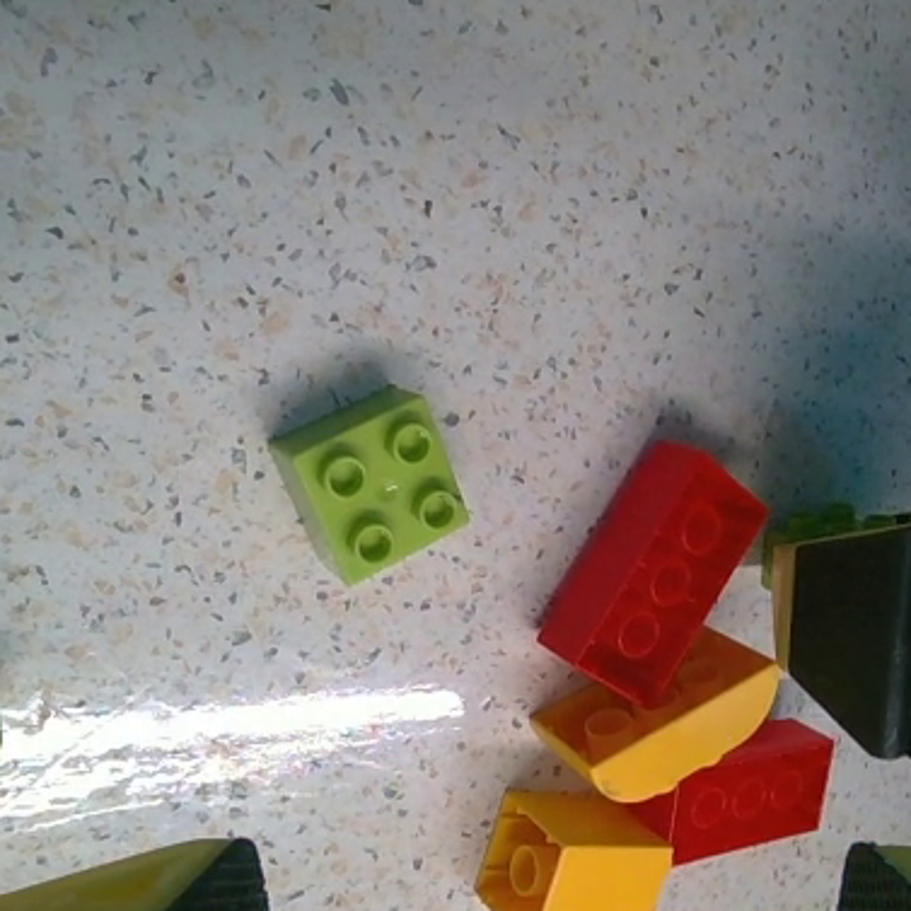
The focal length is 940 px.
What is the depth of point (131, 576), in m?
0.20
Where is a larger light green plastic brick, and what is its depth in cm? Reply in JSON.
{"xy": [370, 479], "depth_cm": 19.8}
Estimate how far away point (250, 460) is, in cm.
20.4
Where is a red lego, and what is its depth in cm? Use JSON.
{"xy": [680, 523], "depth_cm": 24.5}
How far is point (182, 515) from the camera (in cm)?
20.0
